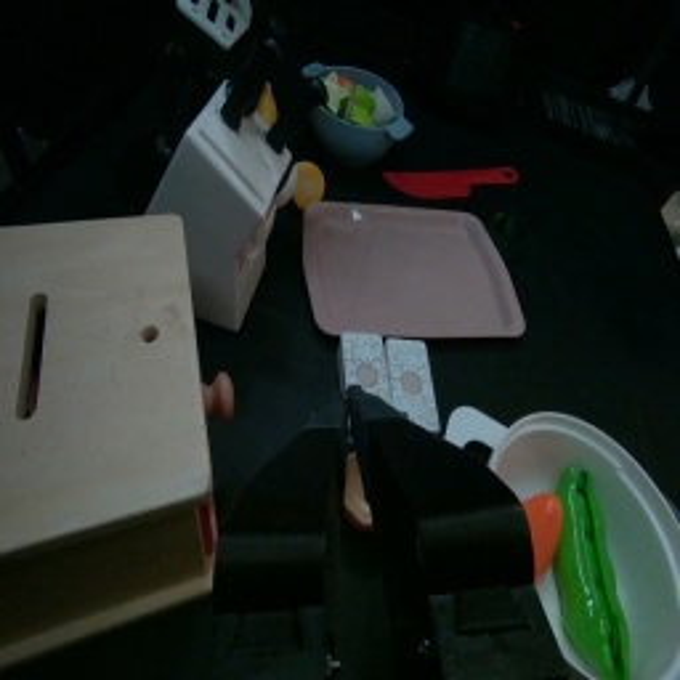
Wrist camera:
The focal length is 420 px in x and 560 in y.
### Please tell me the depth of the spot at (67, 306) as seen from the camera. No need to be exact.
22 cm

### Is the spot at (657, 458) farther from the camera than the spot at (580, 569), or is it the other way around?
The spot at (657, 458)

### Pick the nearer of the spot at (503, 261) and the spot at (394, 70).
The spot at (503, 261)

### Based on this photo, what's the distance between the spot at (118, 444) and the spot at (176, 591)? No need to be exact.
9 cm

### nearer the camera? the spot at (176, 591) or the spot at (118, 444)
The spot at (118, 444)

